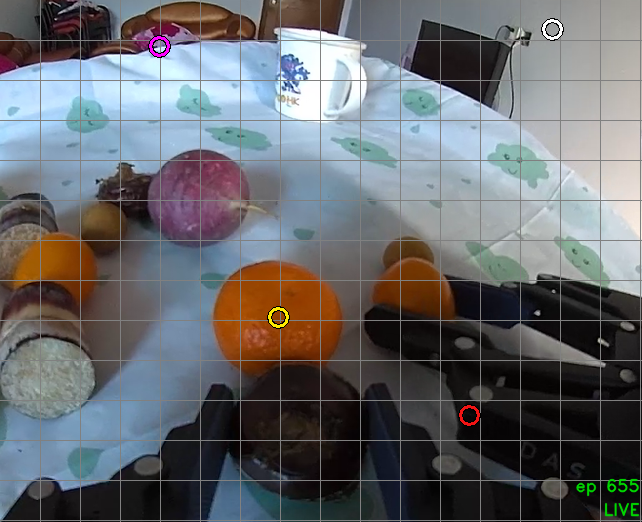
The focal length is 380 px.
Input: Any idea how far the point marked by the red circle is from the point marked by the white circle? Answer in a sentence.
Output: That's roughly 64.9 inches.
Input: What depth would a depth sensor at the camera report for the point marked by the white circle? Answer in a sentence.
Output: It's about 41.7 inches away.
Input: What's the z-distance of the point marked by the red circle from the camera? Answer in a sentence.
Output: It's roughly 3.6 inches from the lens.
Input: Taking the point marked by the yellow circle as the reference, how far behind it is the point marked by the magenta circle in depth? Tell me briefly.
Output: Approximately 99.5 inches.
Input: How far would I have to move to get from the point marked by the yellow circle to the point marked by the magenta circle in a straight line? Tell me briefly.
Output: Around 136.0 inches, point to point.
